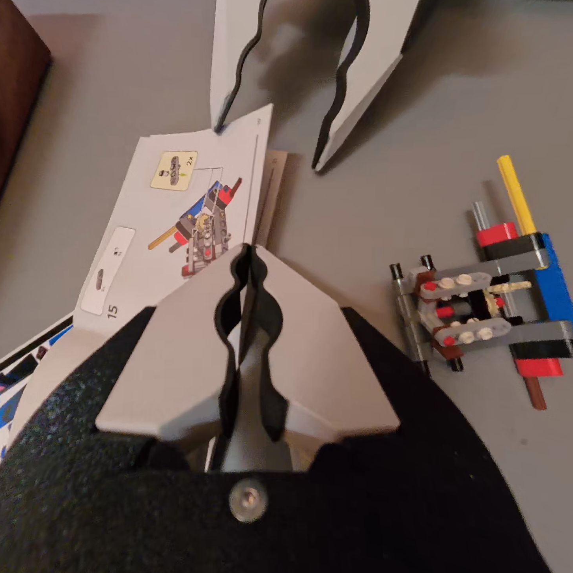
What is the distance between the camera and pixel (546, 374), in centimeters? 15.9
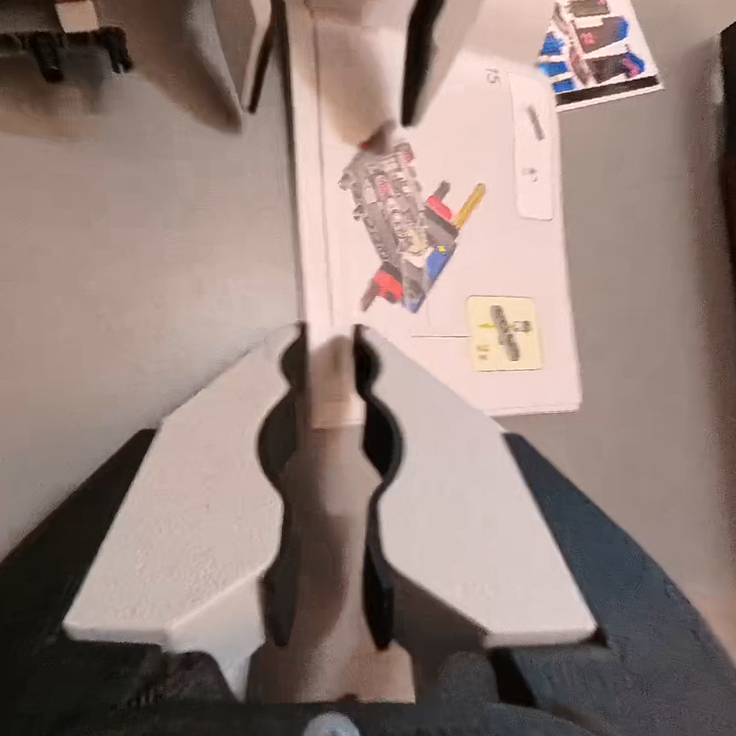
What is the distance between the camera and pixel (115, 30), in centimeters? 12.6
